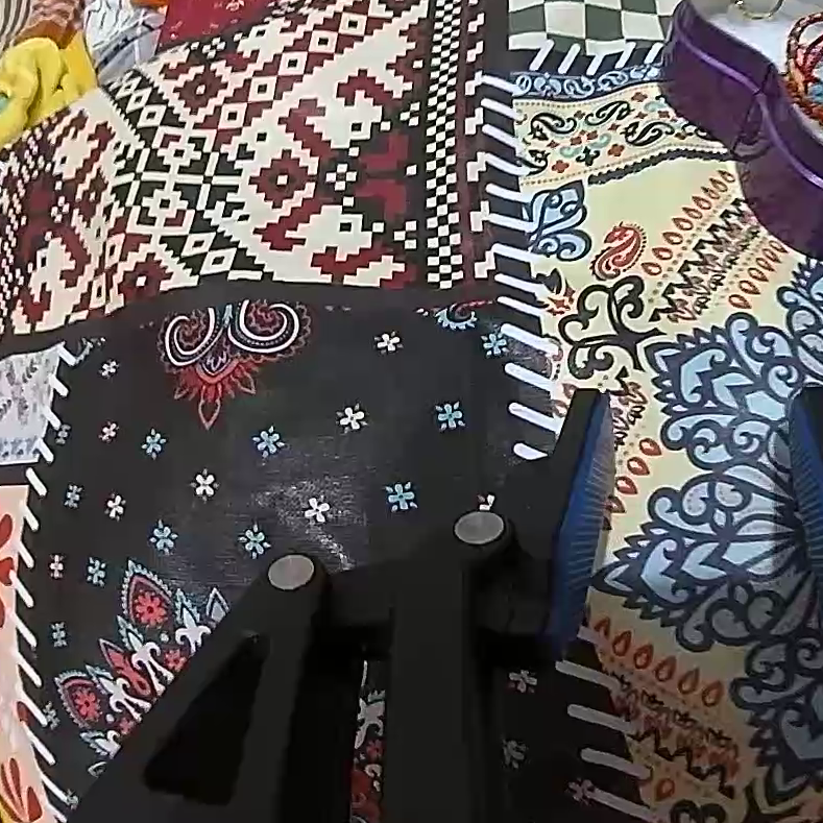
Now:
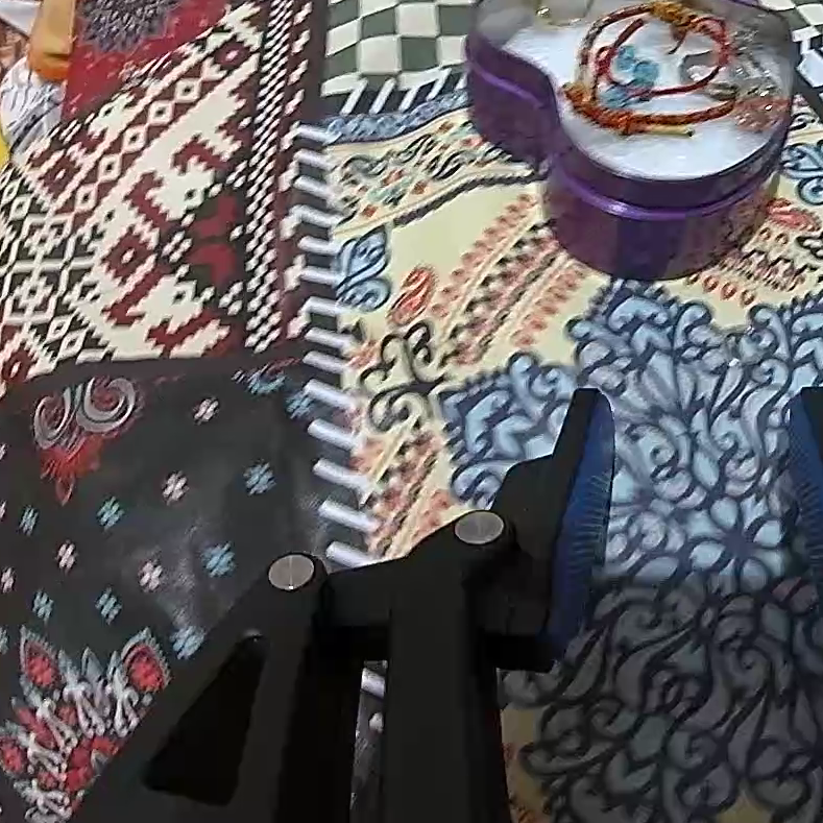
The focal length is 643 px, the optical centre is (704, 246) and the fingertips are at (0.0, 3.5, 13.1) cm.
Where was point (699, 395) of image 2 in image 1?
out of view
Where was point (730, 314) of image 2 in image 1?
out of view
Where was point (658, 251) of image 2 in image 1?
out of view
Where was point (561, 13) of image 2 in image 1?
[753, 6]
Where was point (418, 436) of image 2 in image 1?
[623, 385]
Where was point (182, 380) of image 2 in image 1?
[356, 310]
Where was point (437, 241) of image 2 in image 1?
[640, 203]
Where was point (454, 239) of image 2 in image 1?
[661, 202]
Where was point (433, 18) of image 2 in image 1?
out of view
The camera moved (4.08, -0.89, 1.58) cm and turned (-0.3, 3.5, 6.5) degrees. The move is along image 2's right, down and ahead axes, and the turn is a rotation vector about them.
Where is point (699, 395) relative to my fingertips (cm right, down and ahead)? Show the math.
In image 1: out of view, so can't triangulate
Depth ≈ 14.2 cm
Right of the camera = (x - centre x) * depth / focal length = (699 - 704) * 14.2 / 643 = -0.1 cm
Down from the camera = (y - centre y) * depth / focal length = (395 - 246) * 14.2 / 643 = 3.3 cm
From the fingertips = (right, down, depth) - fingertips = (-0.1, 3.3, 14.2) - (0.0, 3.5, 13.1) = (-0.1, -0.2, 1.1) cm
Would closing now pinch that exact spot? maybe
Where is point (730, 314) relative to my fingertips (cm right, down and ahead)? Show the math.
In image 1: out of view, so can't triangulate
Depth ≈ 15.9 cm
Right of the camera = (x - centre x) * depth / focal length = (730 - 704) * 15.9 / 643 = 0.6 cm
Down from the camera = (y - centre y) * depth / focal length = (314 - 246) * 15.9 / 643 = 1.7 cm
From the fingertips = (right, down, depth) - fingertips = (0.6, 1.7, 15.9) - (0.0, 3.5, 13.1) = (0.6, -1.8, 2.8) cm
Would closing now pinch that exact spot? no
